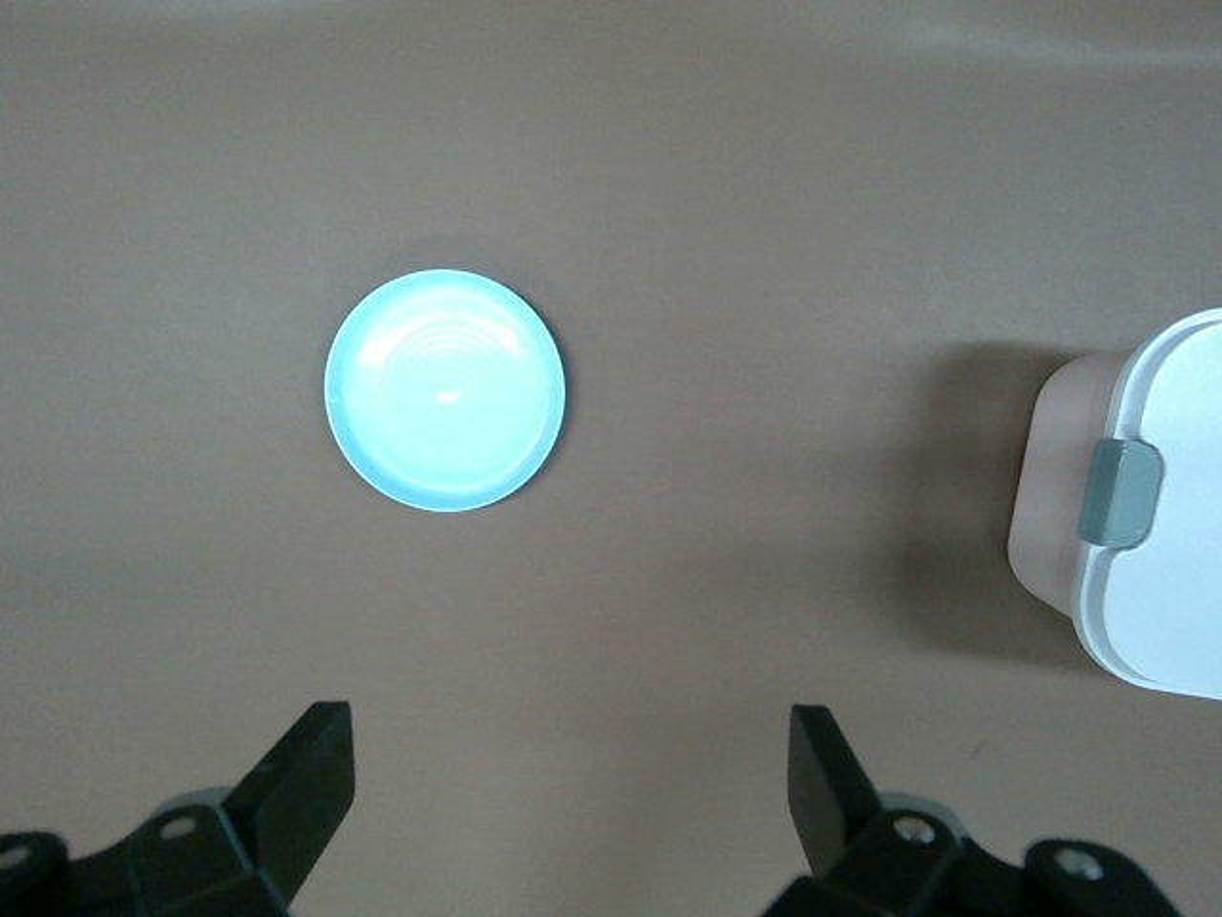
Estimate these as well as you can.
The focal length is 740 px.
width of the light blue plate in scene: 0.18 meters
